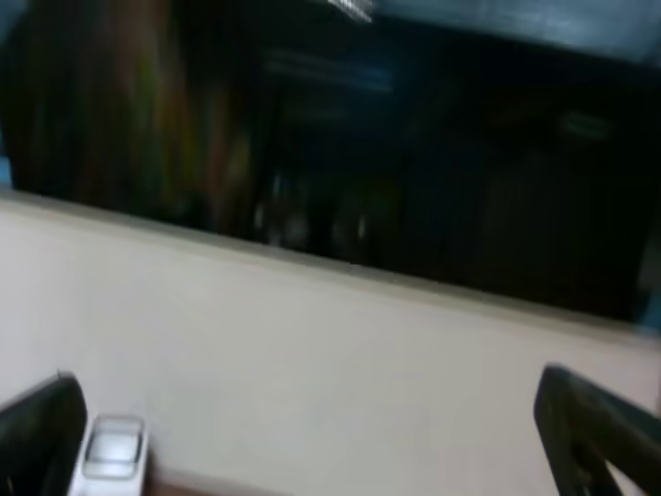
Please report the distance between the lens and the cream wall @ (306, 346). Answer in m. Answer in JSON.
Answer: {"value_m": 0.686}
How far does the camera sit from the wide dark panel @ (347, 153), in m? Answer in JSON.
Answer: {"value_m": 0.638}
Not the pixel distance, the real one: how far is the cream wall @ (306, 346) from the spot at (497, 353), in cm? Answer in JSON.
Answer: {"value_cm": 29.0}
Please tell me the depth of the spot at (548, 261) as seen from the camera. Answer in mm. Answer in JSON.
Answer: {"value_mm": 656}
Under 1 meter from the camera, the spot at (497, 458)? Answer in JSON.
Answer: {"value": true}
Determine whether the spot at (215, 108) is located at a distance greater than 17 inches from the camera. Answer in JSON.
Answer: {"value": true}
